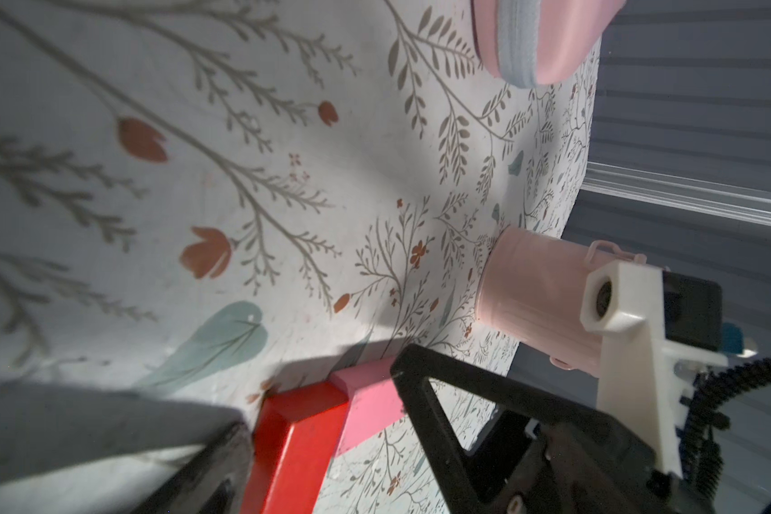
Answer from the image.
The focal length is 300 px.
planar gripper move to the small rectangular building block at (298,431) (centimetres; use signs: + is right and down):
[-3.3, -0.3]
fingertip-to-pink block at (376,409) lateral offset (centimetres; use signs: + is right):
-1.2
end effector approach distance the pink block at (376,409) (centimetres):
3.0
